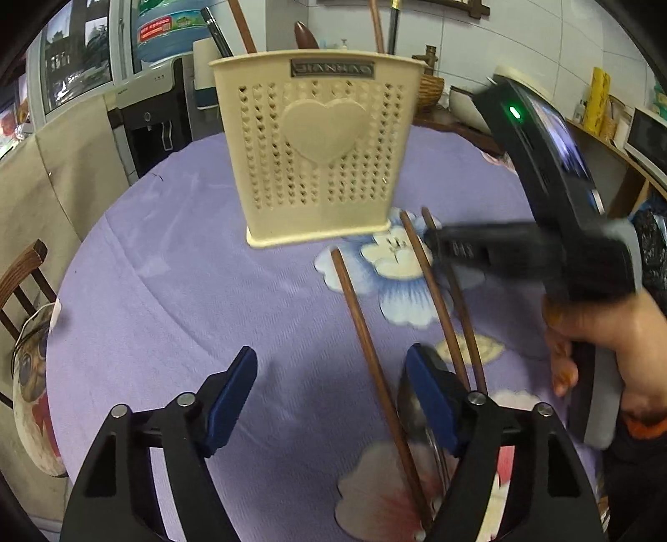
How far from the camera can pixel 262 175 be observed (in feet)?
0.543

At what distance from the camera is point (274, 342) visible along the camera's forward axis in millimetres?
155

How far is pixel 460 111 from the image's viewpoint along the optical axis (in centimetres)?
59.3

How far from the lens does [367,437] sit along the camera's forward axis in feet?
0.386

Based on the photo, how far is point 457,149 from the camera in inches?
15.68

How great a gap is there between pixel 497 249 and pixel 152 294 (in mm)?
237

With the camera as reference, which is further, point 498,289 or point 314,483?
point 498,289

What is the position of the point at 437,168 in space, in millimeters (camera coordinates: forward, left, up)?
(335, -157, 169)

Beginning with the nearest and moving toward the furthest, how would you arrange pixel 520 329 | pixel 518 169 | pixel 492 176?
pixel 518 169, pixel 520 329, pixel 492 176

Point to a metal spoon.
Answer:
[411, 411]

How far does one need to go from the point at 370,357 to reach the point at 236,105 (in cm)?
17.6

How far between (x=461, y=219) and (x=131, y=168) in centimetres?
106.2

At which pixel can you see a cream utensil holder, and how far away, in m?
(317, 158), 0.163 m

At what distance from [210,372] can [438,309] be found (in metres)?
0.160

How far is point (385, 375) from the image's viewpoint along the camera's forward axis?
0.142m

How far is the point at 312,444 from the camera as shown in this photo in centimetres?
11.5

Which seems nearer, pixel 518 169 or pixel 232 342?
pixel 518 169

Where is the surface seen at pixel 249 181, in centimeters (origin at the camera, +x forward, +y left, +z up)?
(16.6, 5.9, 7.1)

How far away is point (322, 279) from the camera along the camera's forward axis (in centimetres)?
19.1

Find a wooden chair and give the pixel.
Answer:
[25, 274]
